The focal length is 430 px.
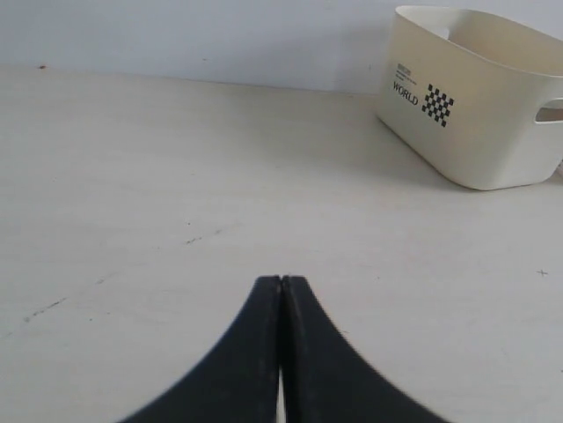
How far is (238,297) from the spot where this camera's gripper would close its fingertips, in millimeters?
219

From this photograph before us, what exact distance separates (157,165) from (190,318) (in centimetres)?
20.2

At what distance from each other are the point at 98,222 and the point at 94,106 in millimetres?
228

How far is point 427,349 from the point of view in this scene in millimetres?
314

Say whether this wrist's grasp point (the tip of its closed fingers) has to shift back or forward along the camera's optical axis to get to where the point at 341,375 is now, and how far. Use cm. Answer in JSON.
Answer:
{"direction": "back", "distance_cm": 4.8}

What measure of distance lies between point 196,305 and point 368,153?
0.999 ft

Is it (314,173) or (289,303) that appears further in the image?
(314,173)

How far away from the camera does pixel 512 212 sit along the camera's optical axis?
0.47 meters

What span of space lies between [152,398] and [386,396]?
0.783 ft

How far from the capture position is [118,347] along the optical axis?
288mm

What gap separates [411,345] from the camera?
316 mm

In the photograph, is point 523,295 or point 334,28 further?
point 334,28

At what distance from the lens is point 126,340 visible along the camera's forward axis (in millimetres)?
292

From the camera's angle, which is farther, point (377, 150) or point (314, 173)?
point (377, 150)

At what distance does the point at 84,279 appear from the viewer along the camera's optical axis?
0.33 metres

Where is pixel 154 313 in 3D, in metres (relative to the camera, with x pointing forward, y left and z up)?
(0.312, 0.090, -0.087)

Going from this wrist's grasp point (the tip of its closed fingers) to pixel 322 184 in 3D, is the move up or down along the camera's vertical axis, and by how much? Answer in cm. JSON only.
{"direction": "up", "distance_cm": 4.0}

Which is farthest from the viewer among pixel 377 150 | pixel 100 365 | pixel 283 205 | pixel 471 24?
pixel 471 24

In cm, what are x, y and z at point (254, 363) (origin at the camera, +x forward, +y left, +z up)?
(7.5, 0.4, -2.9)

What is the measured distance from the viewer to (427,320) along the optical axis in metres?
0.34

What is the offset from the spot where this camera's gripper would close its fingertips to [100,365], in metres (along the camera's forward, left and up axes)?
(0.157, 0.115, -0.078)

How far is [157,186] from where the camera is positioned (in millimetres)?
431

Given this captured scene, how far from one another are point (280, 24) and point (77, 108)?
0.29m

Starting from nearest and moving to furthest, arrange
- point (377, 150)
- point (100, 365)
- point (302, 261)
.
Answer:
1. point (100, 365)
2. point (302, 261)
3. point (377, 150)

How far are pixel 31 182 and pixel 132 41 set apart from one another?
0.939 ft

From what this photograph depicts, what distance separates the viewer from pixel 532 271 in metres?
0.40

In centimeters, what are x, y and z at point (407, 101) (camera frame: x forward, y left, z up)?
(54.4, -16.0, 11.3)
